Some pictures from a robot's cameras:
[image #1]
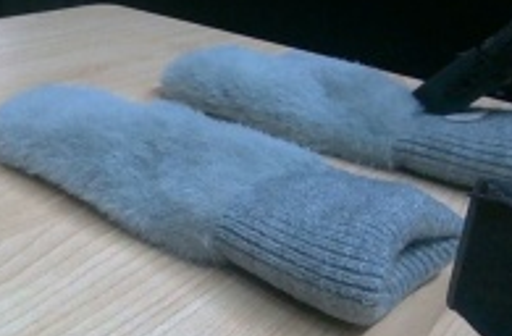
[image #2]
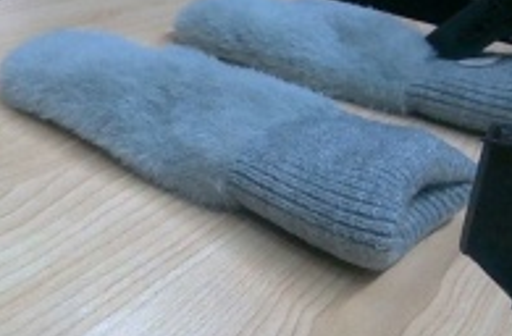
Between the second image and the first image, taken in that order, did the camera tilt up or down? Up
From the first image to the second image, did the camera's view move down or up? Down
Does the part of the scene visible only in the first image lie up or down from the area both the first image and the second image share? Up
